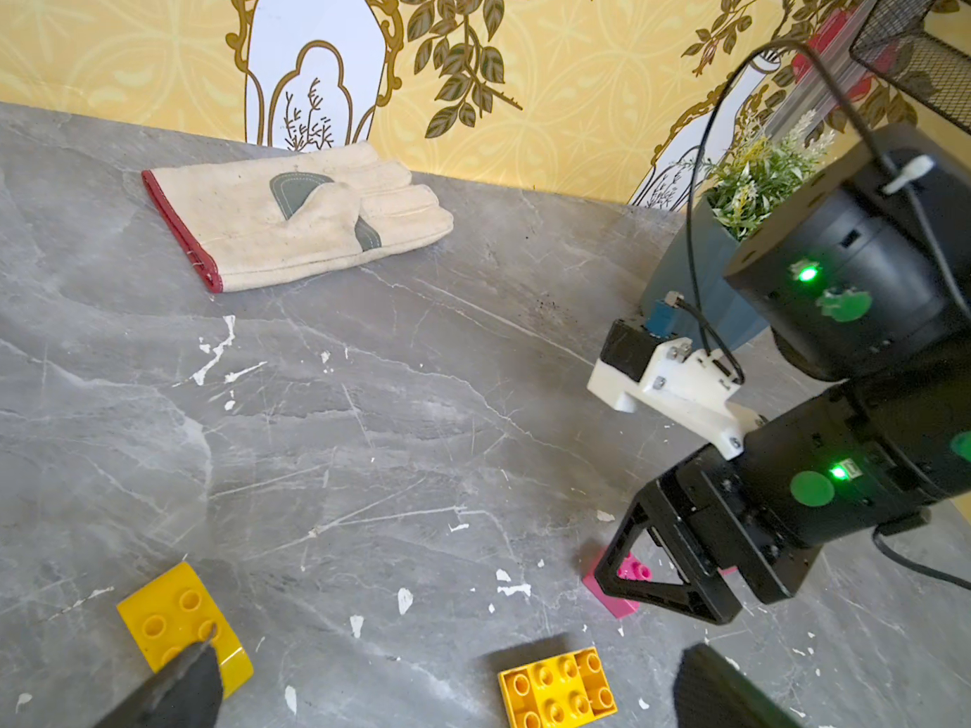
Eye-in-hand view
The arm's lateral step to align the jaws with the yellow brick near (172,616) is 12.1cm left.
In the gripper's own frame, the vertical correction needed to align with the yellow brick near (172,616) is 8.9cm down.
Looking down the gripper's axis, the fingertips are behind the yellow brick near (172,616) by 8.6cm.
